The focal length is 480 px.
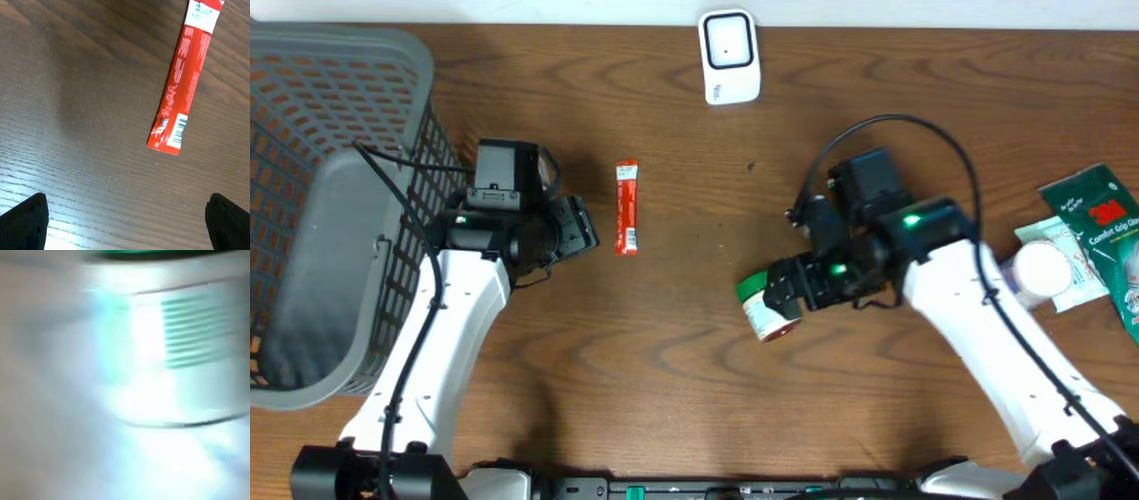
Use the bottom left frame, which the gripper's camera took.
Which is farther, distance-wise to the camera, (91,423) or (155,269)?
(91,423)

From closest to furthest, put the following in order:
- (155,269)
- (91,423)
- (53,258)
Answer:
(155,269) → (53,258) → (91,423)

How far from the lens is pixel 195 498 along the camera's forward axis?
251 millimetres

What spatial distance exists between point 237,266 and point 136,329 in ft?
0.13

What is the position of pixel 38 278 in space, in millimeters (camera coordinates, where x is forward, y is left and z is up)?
(238, 43, 49)

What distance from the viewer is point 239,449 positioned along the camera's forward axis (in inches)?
9.10

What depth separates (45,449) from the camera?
27.7cm

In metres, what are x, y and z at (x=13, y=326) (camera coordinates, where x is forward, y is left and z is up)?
(0.254, 0.058, 0.026)

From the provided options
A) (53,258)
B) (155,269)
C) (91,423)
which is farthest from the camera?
(91,423)

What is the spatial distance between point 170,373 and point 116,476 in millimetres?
116

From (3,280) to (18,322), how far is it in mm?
23

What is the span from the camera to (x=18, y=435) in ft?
0.92

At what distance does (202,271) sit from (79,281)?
9.2 centimetres

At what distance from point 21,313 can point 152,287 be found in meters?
0.11

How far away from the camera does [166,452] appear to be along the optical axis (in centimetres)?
24.7

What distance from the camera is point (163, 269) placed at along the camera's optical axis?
0.498 ft

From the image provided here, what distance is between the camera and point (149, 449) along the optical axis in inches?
9.86

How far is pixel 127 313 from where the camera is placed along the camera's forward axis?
162 mm

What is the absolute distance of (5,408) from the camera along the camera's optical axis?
27.8cm

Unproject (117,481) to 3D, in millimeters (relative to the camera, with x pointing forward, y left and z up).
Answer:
(266, 3, -57)

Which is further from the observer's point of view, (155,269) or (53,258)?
(53,258)

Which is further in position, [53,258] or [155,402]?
[53,258]

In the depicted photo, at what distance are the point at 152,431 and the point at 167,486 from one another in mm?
31
